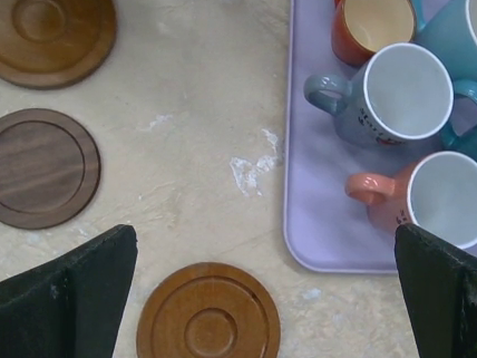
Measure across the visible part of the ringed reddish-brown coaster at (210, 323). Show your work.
Real span ≈ 10.7 cm
Opposite edges: (137, 337), (279, 337)
Span in pixels = 279 − 137 = 142 px
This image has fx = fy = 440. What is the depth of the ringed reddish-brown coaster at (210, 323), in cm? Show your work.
Distance = focal length × real span ÷ span in pixels = 440 × 10.7 ÷ 142 = 33.2 cm
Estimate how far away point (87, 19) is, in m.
0.34
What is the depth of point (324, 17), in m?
0.39
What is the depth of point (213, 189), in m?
0.35
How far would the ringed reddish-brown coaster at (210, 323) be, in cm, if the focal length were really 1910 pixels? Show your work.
Distance = focal length × real span ÷ span in pixels = 1910 × 10.7 ÷ 142 = 143.9 cm
